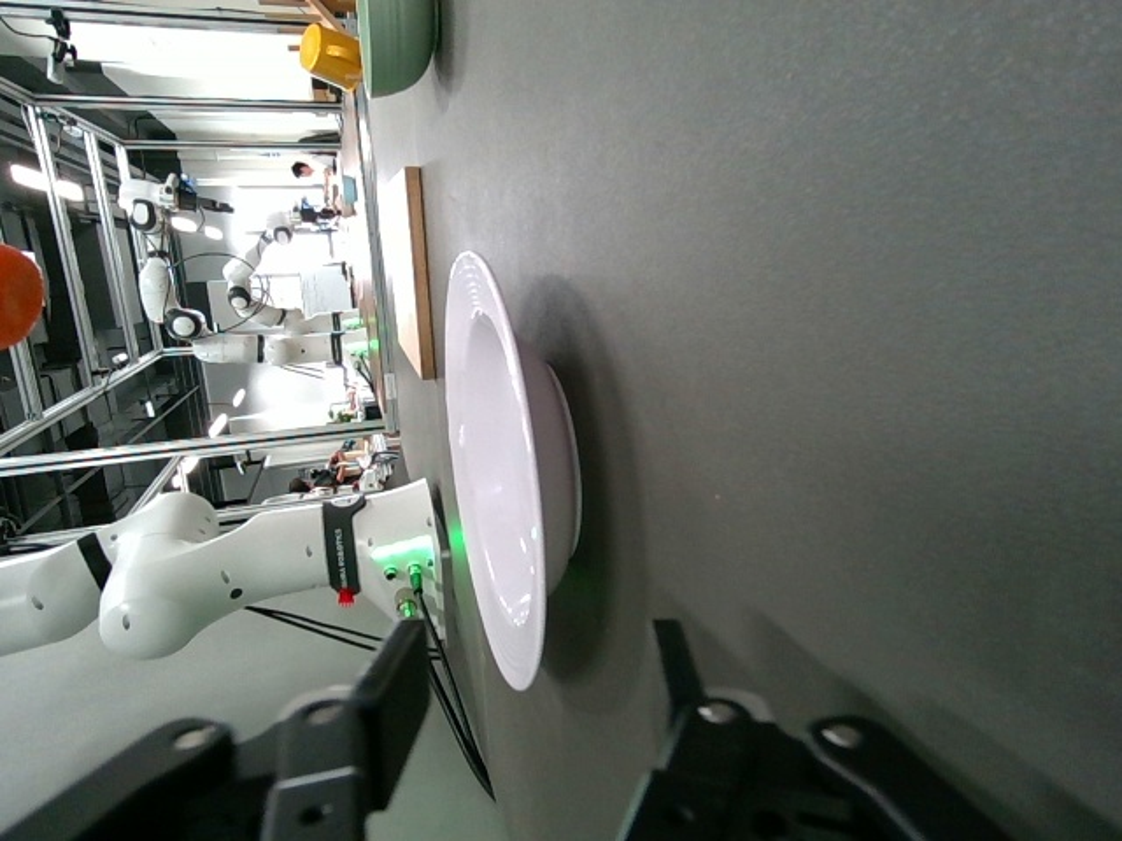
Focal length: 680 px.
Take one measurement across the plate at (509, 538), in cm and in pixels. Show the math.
True span ≈ 15.6 cm
Opposite edges: (491, 274), (539, 660)
Apparent span = √((539 - 491)² + (660 - 274)²) = 389 px
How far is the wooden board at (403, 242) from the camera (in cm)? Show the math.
True span ≈ 23.2 cm
Opposite edges: (398, 175), (413, 365)
Apparent span = √((413 - 398)² + (365 - 175)²) = 191 px
Depth = focal length · true span / apparent span = 680 · 23.2 / 191 = 82.6 cm
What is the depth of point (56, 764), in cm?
78.0
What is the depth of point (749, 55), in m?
0.158
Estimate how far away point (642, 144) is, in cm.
21.5
